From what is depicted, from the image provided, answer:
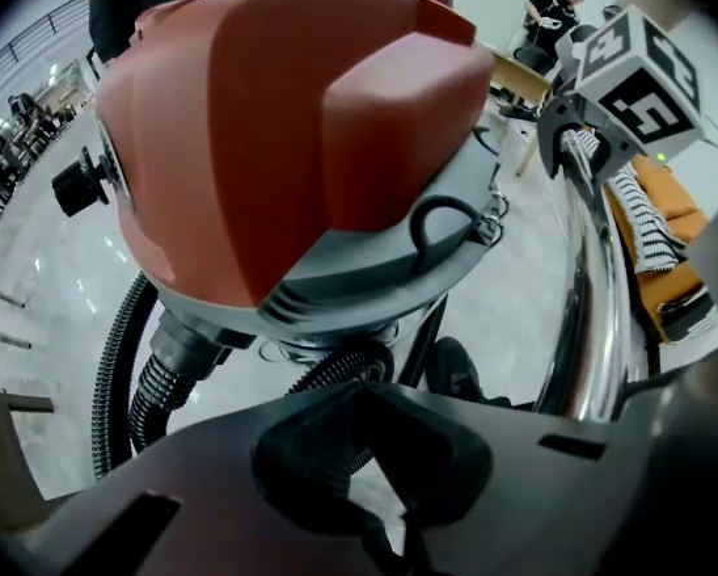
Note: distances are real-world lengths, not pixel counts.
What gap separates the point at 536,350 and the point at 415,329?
37.0cm

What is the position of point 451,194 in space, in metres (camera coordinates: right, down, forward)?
(0.043, -0.043, 0.083)

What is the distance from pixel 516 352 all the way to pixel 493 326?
0.326 feet

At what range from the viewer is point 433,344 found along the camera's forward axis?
1.302ft

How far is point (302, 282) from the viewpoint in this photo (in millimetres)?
72

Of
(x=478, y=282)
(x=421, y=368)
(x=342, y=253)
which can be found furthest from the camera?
(x=478, y=282)

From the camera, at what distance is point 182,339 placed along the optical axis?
11.2 centimetres

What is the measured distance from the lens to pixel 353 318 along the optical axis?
0.09 metres

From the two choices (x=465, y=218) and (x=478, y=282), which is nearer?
(x=465, y=218)

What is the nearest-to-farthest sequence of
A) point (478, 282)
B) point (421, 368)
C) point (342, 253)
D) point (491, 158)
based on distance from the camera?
point (342, 253), point (491, 158), point (421, 368), point (478, 282)

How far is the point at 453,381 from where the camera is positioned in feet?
1.09

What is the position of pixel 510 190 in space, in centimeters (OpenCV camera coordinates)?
(63.6, -40.7, 66.5)

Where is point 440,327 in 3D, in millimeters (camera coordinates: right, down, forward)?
(183, 88, 422)

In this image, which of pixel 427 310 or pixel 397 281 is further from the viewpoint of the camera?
pixel 427 310

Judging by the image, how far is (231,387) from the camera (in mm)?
330

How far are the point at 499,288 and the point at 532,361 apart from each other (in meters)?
0.22

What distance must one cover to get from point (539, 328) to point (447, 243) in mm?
611

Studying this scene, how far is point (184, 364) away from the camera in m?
0.12

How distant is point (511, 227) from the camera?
1.891 ft

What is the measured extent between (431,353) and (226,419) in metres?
0.39

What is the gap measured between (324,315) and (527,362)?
586 millimetres

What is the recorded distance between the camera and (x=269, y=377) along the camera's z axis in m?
0.35

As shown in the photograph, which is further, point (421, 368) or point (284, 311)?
point (421, 368)
